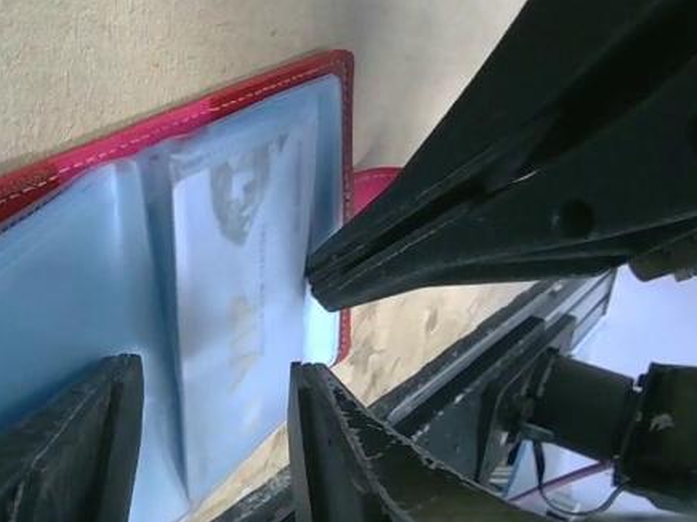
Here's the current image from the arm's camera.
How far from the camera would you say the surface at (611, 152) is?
Around 12.6 centimetres.

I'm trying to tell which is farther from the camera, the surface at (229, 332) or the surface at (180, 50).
My answer is the surface at (229, 332).

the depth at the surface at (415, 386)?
Around 34.3 centimetres.

